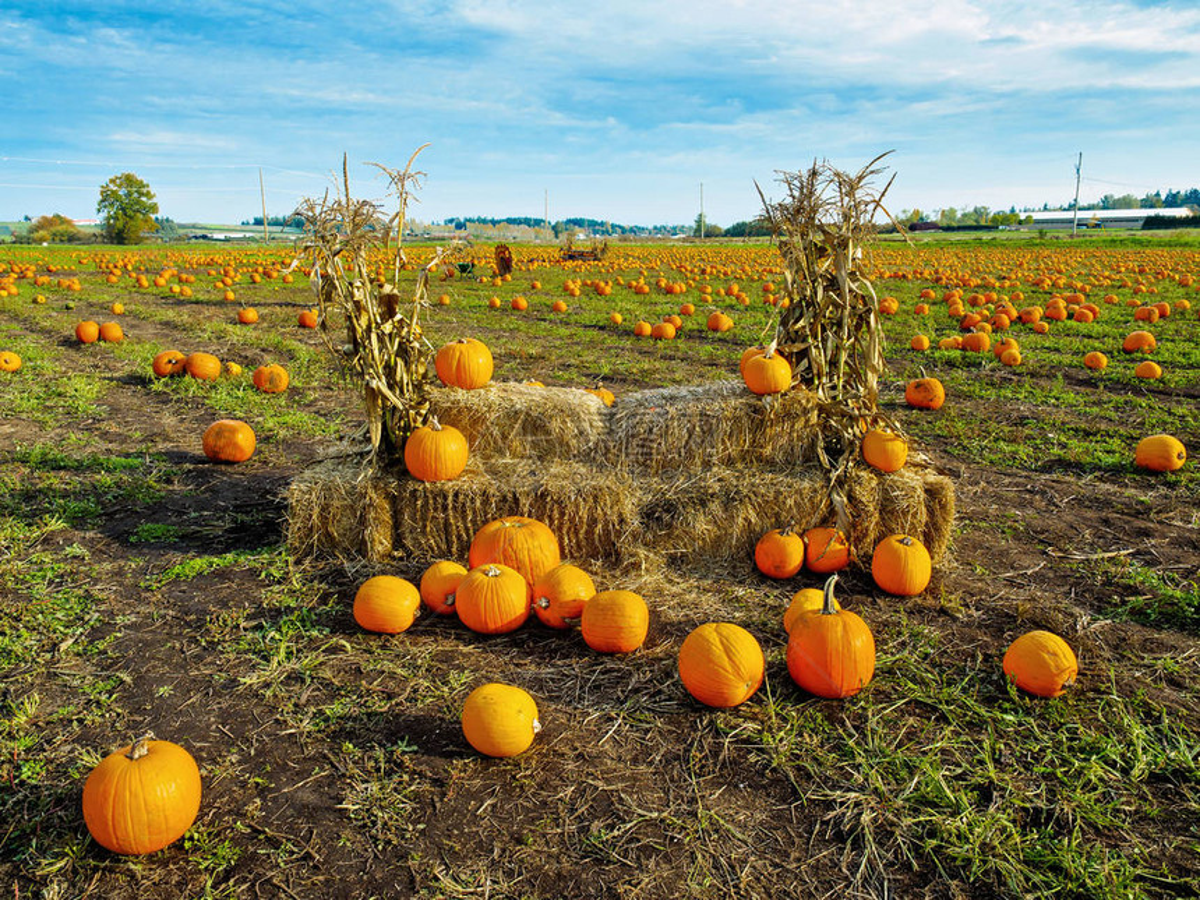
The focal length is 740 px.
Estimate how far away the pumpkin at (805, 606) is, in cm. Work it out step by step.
Opposite edges: (782, 621), (825, 591)
Physical size ≈ 29.2 cm
Size in the image = √((825 - 782)² + (621 - 591)²) = 52 px
Depth = focal length × physical size / size in the image = 740 × 29.2 / 52 = 415.5 cm
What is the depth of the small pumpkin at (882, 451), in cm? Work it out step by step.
Opposite edges: (862, 450), (908, 450)
Physical size ≈ 31.5 cm
Size in the image = 908 - 862 = 46 px
Depth = focal length × physical size / size in the image = 740 × 31.5 / 46 = 506.7 cm
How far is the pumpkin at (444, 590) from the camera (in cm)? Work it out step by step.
Opposite edges: (449, 560), (433, 612)
Physical size ≈ 32.4 cm
Size in the image = √((449 - 433)² + (612 - 560)²) = 54 px
Depth = focal length × physical size / size in the image = 740 × 32.4 / 54 = 444.0 cm
